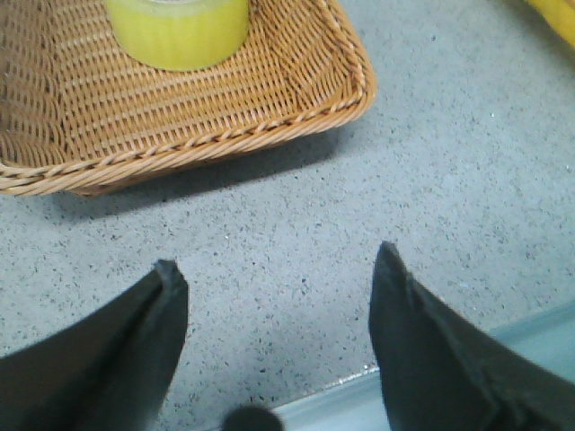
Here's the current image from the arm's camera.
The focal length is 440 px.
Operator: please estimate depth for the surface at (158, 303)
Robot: 3.7 inches or so.
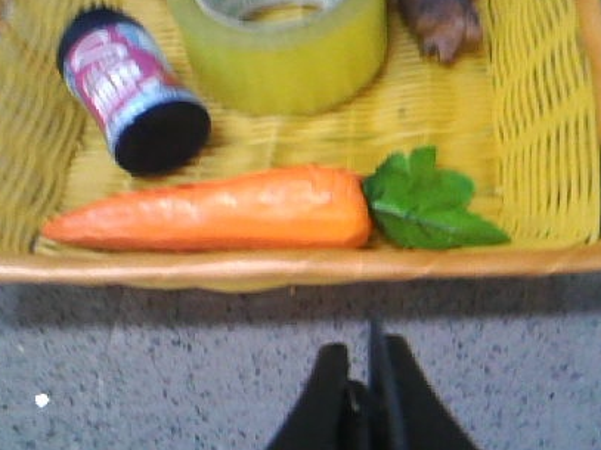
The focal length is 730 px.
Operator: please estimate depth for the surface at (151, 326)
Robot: 12.7 inches or so.
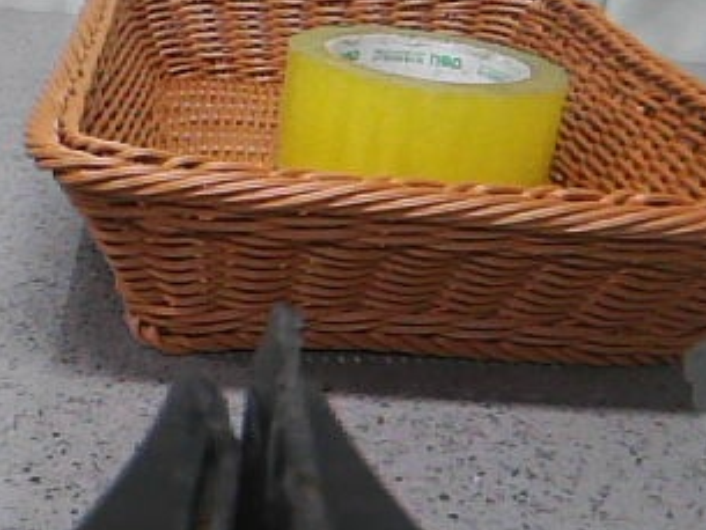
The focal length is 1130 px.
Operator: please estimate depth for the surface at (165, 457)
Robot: 3.8 inches or so.
